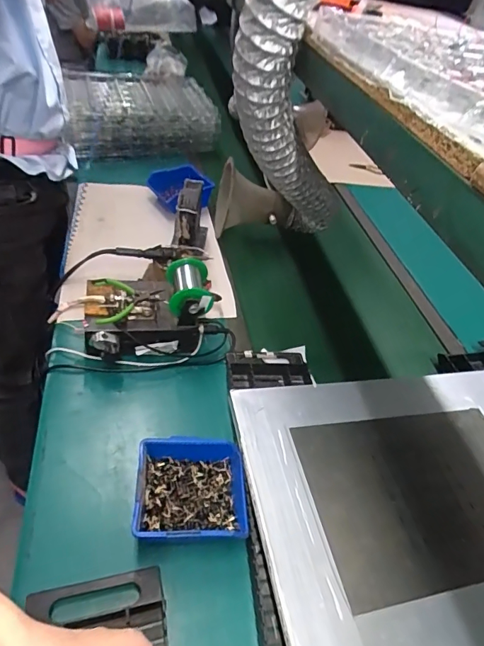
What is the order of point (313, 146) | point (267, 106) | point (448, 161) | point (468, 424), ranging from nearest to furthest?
point (448, 161) → point (267, 106) → point (468, 424) → point (313, 146)

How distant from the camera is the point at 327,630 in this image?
1.403 feet

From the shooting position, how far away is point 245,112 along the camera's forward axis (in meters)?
0.578

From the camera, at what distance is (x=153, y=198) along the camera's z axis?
1085mm

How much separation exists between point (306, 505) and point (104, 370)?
0.370 m

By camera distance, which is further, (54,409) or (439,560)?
(54,409)

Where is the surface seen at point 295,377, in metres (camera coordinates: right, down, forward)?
(0.092, 0.094, 0.727)

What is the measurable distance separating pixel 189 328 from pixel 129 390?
13.7 cm

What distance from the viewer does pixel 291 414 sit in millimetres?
614

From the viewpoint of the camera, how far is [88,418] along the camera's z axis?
0.616 m

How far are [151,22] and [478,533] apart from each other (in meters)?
1.141

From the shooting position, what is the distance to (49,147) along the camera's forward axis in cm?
87.3

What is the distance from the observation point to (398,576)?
0.484 metres

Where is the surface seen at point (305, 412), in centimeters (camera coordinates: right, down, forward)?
(9.3, 13.1, 62.0)

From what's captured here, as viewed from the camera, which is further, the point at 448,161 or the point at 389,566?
the point at 389,566

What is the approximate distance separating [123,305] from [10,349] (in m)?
0.396

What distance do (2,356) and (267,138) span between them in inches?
28.24

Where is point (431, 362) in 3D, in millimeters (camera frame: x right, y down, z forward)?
(368, 76, 824)

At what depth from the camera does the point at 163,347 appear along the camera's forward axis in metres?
0.700

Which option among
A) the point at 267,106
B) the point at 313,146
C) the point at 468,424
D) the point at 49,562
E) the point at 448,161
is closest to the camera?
the point at 448,161

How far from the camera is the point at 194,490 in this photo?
531 mm

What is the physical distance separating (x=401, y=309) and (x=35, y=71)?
78.9 cm

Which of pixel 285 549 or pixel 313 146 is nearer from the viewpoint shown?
pixel 285 549
